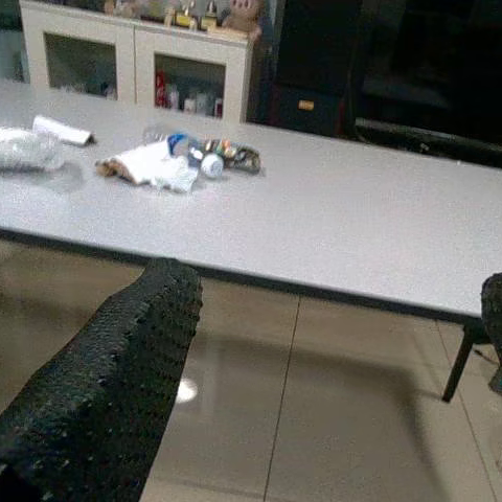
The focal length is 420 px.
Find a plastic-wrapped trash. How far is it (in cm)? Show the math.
Position in the image: (7, 149)
Opposite edges: (21, 130), (21, 170)
Span in pixels = 170 - 130 = 40 px
Actual span ≈ 5.0 cm
Distance = focal length × actual span / span in pixels = 420 × 5.0 / 40 = 52.5 cm
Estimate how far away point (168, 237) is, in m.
0.435
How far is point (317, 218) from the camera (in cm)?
54.9
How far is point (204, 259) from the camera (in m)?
0.407
